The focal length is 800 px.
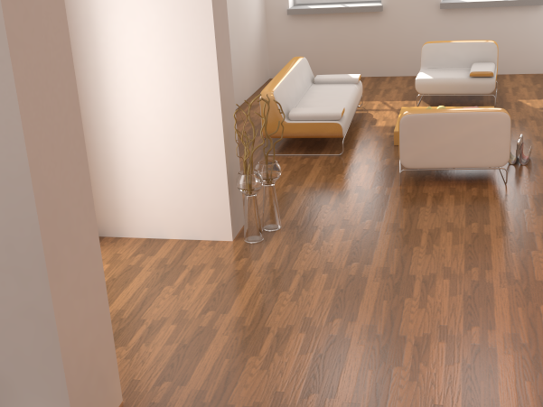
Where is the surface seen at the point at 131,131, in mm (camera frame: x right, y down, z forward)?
(-1046, -540, 5955)

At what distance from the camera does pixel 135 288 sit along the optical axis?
5.43m

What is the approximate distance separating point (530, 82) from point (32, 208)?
8.48 meters

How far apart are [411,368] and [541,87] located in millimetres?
6826

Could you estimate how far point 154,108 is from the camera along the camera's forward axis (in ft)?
19.2

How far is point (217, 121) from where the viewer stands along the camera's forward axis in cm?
577

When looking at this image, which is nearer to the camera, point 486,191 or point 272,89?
point 486,191

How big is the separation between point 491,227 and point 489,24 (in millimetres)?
5579

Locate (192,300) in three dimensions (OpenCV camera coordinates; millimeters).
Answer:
(-511, 627, 5208)

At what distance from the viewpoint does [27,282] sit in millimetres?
3430

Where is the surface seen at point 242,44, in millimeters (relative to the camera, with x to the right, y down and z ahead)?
(-373, -2052, 10291)

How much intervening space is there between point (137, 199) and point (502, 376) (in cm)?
311

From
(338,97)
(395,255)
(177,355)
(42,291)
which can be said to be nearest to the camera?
(42,291)

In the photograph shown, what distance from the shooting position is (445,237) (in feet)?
19.3

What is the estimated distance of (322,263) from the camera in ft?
18.4

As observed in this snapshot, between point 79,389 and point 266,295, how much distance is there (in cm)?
174

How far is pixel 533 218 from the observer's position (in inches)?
241

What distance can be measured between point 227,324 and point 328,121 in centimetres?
346

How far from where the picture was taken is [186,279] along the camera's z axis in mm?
5507

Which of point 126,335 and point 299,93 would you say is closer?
point 126,335

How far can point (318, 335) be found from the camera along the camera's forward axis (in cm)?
469

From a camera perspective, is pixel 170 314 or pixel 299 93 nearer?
pixel 170 314

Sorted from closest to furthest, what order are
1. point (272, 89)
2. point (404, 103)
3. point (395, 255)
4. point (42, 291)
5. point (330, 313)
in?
point (42, 291) → point (330, 313) → point (395, 255) → point (272, 89) → point (404, 103)
